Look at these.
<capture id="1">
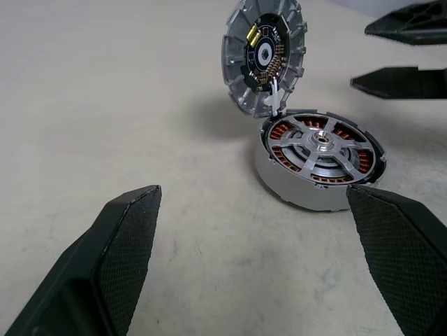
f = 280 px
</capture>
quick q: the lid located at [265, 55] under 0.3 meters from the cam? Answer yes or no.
Yes.
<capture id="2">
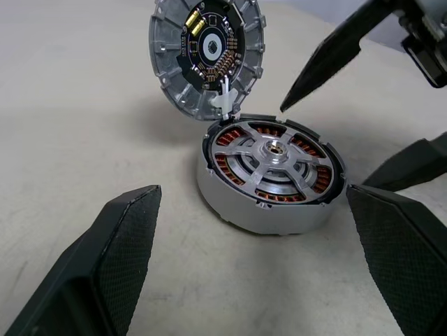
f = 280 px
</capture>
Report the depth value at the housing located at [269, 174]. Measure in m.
0.123 meters.
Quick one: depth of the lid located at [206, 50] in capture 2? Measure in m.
0.126 meters.
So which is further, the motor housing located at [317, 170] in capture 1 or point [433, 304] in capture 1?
The motor housing located at [317, 170] in capture 1.
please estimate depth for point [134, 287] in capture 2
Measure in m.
0.071 meters.
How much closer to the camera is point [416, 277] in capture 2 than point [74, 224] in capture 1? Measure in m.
0.059 meters.
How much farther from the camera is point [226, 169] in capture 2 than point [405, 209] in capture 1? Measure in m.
0.052 meters.
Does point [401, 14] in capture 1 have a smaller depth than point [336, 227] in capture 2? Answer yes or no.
No.
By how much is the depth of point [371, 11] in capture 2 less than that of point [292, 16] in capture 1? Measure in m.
0.021 meters.
